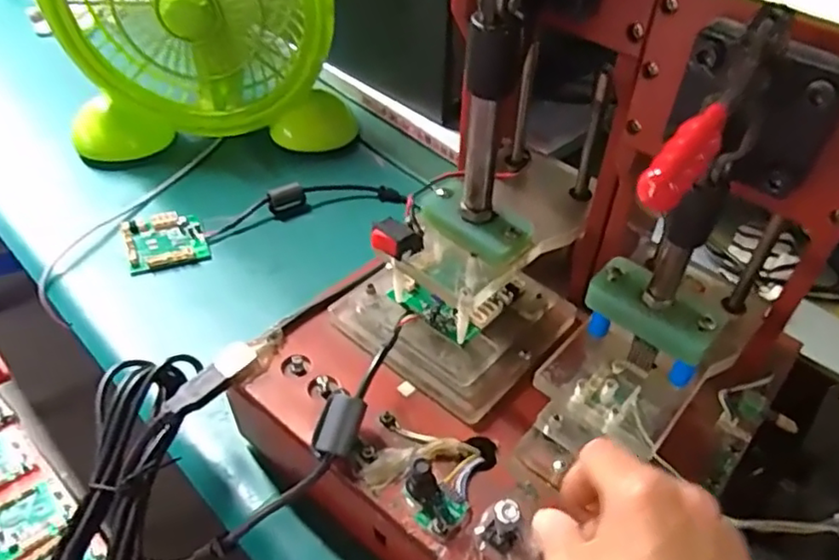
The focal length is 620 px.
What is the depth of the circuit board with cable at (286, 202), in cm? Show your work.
Endpoints: (127, 254), (406, 195)
True span ~ 24.8 cm
Apparent span = sqrt((406 - 127)**2 + (254 - 195)**2) = 285 px
Distance = focal length * true span / apparent span = 620 * 24.8 / 285 = 54.0 cm
